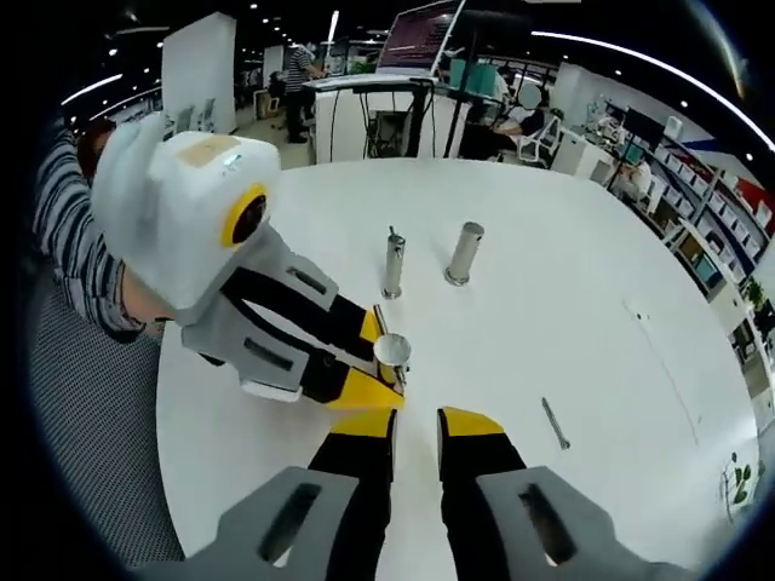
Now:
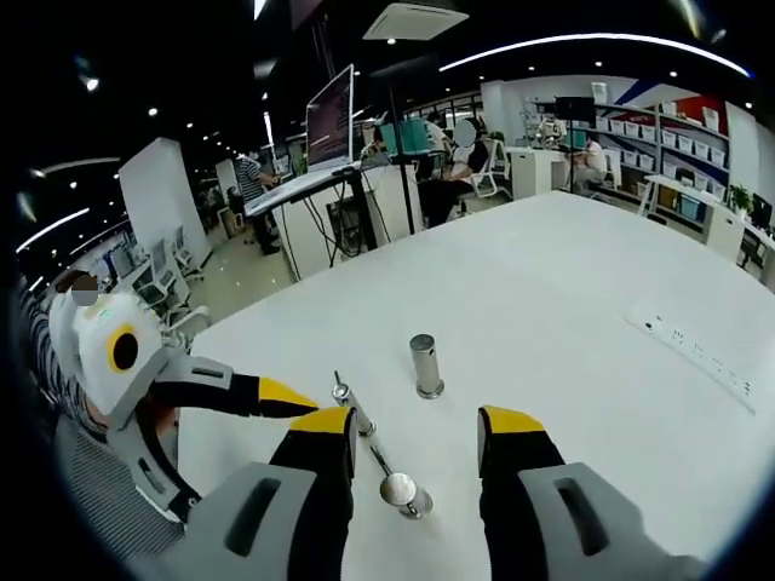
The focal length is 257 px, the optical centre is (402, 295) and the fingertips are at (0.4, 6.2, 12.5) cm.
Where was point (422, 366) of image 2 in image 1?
[463, 248]
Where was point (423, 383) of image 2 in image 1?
[453, 268]
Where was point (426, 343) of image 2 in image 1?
[477, 230]
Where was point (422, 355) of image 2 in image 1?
[469, 239]
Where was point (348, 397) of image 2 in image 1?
[402, 248]
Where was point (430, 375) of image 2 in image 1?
[464, 264]
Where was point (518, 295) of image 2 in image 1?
[541, 241]
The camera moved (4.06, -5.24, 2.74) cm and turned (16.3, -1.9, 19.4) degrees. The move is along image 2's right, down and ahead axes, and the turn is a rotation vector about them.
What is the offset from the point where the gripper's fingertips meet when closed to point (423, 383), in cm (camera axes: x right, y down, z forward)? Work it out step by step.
In image 1: (453, 268)
Lens distortion: too large to triangulate
Depth ≈ 21.5 cm
Right of the camera ≈ 1.8 cm
Down from the camera ≈ 7.6 cm
From the fingertips = (right, down, depth) - fingertips = (1.8, 7.6, 21.5) - (0.4, 6.2, 12.5) = (1.4, 1.4, 9.0) cm
Is that point where the fingertips would close? no
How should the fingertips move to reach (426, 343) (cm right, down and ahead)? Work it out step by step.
In image 1: (477, 230)
Lens distortion: too large to triangulate
Depth ≈ 19.4 cm
Right of the camera = (x - centre x) * depth / focal length = (426 - 402) * 19.4 / 257 = 1.8 cm
Down from the camera = (y - centre y) * depth / focal length = (343 - 295) * 19.4 / 257 = 3.6 cm
From the fingertips = (right, down, depth) - fingertips = (1.8, 3.6, 19.4) - (0.4, 6.2, 12.5) = (1.4, -2.6, 6.9) cm
Is that point where the fingertips would close? no
